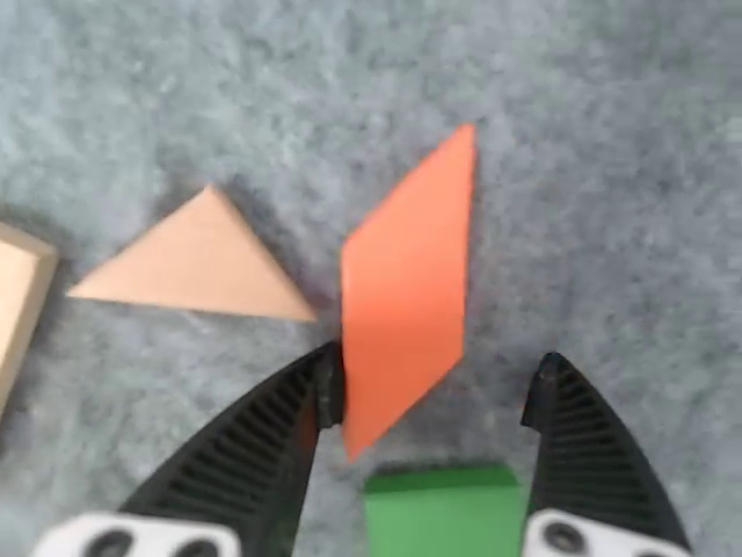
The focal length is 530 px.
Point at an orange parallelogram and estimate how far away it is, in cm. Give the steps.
Pixel: (402, 260)
Endpoints: (342, 287), (465, 295)
Span in pixels = √((465 - 342)² + (295 - 287)²) = 123 px
Actual span ≈ 2.6 cm
Depth = focal length × actual span / span in pixels = 530 × 2.6 / 123 = 11.2 cm
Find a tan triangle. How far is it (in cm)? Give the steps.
Pixel: (202, 261)
Endpoints: (191, 309), (203, 190)
Span in pixels = √((203 - 191)² + (309 - 190)²) = 120 px
Actual span ≈ 2.4 cm
Depth = focal length × actual span / span in pixels = 530 × 2.4 / 120 = 10.6 cm
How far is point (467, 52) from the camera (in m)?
0.11
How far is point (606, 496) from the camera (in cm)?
8.1
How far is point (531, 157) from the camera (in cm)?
11.3
